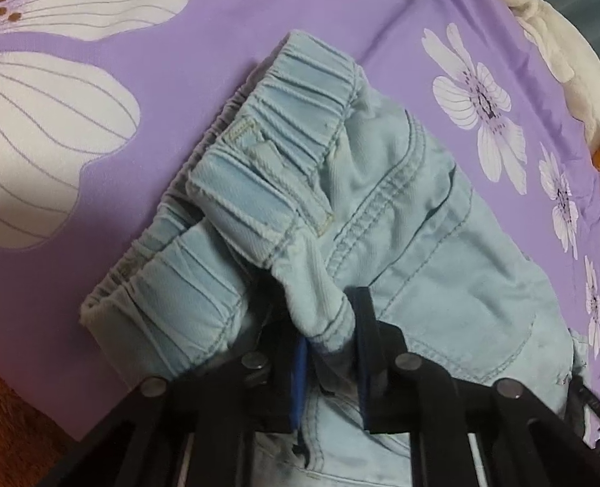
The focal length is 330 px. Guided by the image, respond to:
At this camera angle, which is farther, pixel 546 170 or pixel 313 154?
pixel 546 170

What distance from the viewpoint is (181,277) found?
0.090 metres

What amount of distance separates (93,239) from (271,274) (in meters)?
0.058

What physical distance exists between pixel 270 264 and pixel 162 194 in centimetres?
4.7

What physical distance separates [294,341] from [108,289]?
0.058 metres

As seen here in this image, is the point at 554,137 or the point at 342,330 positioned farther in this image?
the point at 554,137

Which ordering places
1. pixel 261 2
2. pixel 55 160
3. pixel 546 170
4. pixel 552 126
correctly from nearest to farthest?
pixel 55 160, pixel 261 2, pixel 546 170, pixel 552 126

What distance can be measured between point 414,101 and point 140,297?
0.730 feet

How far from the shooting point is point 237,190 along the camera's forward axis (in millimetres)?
96

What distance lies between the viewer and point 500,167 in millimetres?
304

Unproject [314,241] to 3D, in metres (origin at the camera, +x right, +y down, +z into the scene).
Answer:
(0.004, -0.001, 0.101)

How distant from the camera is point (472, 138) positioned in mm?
273

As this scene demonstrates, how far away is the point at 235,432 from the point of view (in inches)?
2.28

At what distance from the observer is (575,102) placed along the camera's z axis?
0.577m

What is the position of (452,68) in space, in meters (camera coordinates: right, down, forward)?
(0.162, -0.188, 0.295)

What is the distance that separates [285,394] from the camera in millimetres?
72

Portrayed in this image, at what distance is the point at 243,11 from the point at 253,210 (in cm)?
12.1

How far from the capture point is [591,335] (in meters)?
0.468

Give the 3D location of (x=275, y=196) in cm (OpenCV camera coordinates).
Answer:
(-0.7, -1.4, 9.8)

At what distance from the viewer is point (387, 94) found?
0.650 feet

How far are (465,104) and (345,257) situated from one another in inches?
10.32

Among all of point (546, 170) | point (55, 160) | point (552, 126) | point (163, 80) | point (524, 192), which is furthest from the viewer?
point (552, 126)

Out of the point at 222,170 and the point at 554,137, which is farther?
the point at 554,137
